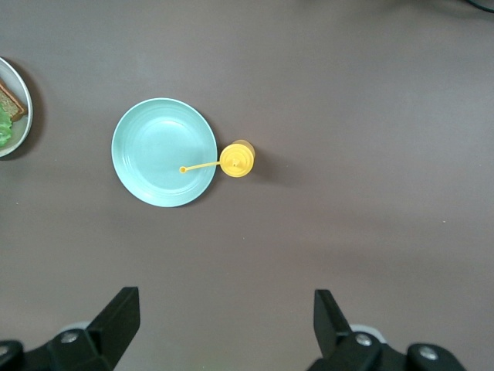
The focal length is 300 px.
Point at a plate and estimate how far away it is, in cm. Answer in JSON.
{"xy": [162, 135], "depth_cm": 56.0}
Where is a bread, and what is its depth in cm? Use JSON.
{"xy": [12, 106], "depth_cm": 55.4}
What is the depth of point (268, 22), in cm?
51.6
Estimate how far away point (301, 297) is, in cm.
60.5
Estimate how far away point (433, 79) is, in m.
0.514
